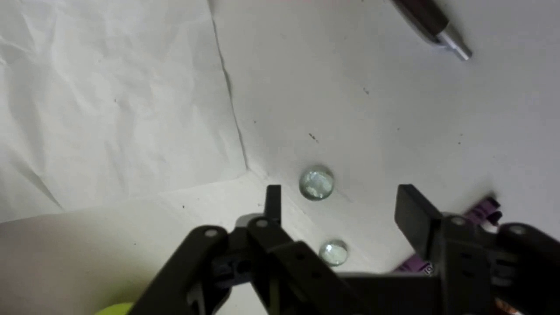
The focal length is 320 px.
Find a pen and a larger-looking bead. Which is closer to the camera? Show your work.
Pen: pixel (431, 21), depth ≈ 15.6 cm
Larger-looking bead: pixel (316, 182), depth ≈ 19.3 cm
Comparison: 15.6 < 19.3
Closer to the camera: pen
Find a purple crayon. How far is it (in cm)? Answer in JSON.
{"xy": [481, 209], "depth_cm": 20.3}
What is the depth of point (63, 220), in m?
0.19
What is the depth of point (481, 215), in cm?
20.2
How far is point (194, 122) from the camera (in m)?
0.17
